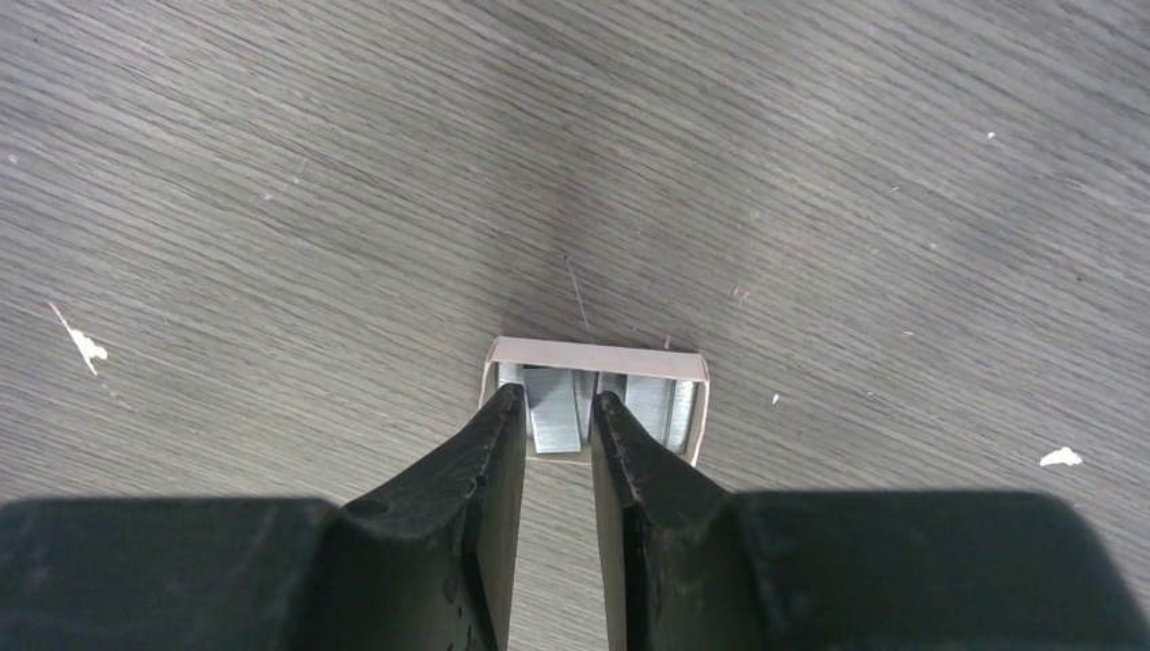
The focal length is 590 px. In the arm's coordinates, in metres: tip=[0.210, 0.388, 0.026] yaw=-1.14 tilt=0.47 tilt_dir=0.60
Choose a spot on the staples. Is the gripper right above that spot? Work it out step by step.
Staples: pixel (553, 422)
Spot straight below the gripper: (558, 391)
Error right in the picture ~ -0.001 m
Error up in the picture ~ -0.009 m
Picture right, in the arm's axes = (cos(yaw), sin(yaw)) = (cos(-1.14), sin(-1.14)) = (0.418, -0.909)
Picture up, in the arm's axes = (-sin(yaw), cos(yaw)) = (0.909, 0.418)
Move = error right * picture right + error up * picture up = -0.001 * (0.418, -0.909) + (-0.009) * (0.909, 0.418) = (-0.009, -0.003) m
Goal = tip + move = (0.210, 0.388) + (-0.009, -0.003) = (0.201, 0.385) m
Distance to move = sqrt((-0.009)**2 + (-0.003)**2) = 0.009 m
Lined up (within 0.02 m)? 0.009 < 0.02, so yes
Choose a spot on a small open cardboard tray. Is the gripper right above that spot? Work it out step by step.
Small open cardboard tray: pixel (593, 356)
Spot straight below the gripper: (558, 391)
Error right in the picture ~ 0.009 m
Error up in the picture ~ 0.010 m
Picture right, in the arm's axes = (cos(yaw), sin(yaw)) = (cos(-1.14), sin(-1.14)) = (0.418, -0.909)
Picture up, in the arm's axes = (-sin(yaw), cos(yaw)) = (0.909, 0.418)
Move = error right * picture right + error up * picture up = 0.009 * (0.418, -0.909) + 0.010 * (0.909, 0.418) = (0.013, -0.004) m
Goal = tip + move = (0.210, 0.388) + (0.013, -0.004) = (0.223, 0.384) m
Distance to move = sqrt(0.013**2 + (-0.004)**2) = 0.014 m
Lined up (within 0.02 m)? 0.014 < 0.02, so yes
